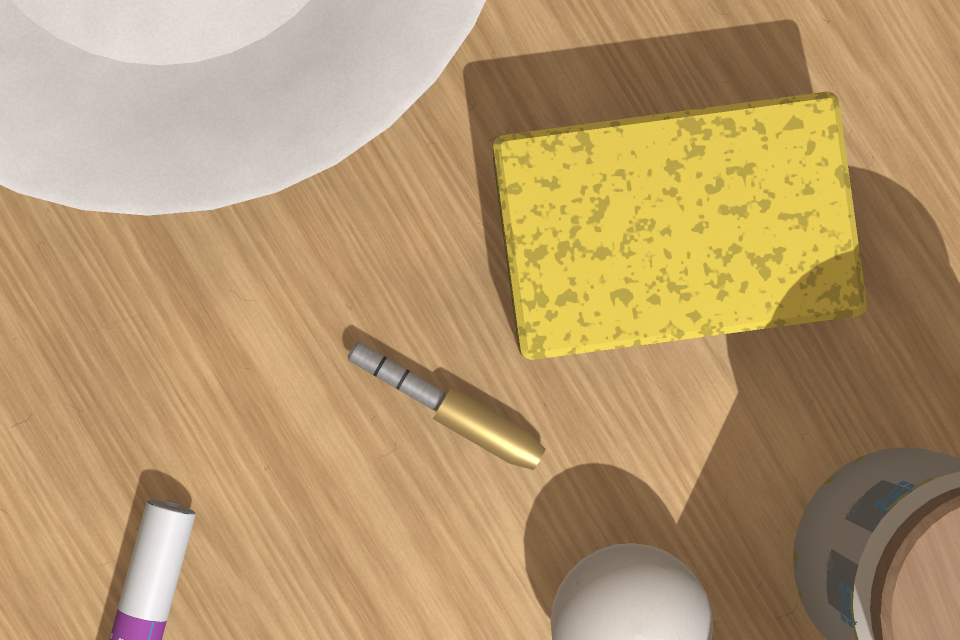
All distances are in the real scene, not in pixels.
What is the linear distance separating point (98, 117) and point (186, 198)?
38 mm

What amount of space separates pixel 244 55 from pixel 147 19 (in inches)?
1.18

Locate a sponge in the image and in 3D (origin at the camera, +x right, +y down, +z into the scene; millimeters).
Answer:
(679,225), at (54, -26, 479)

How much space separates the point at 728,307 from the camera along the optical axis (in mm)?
478

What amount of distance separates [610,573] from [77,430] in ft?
0.524

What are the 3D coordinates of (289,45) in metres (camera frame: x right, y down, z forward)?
(-0.054, -0.078, 0.504)

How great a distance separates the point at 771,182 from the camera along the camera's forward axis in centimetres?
47.9

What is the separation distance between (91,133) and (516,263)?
12.6cm

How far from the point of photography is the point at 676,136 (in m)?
0.479

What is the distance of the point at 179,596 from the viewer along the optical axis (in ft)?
1.672

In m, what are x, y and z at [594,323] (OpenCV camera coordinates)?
(0.031, 0.001, 0.478)

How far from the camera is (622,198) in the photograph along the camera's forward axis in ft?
1.570

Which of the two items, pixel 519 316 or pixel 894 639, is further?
pixel 519 316

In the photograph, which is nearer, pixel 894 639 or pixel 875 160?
pixel 894 639

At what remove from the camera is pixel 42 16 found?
19.97 inches

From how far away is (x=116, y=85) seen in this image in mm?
504

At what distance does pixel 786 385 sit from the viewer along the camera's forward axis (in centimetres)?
51.0

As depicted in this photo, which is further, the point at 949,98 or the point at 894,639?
the point at 949,98
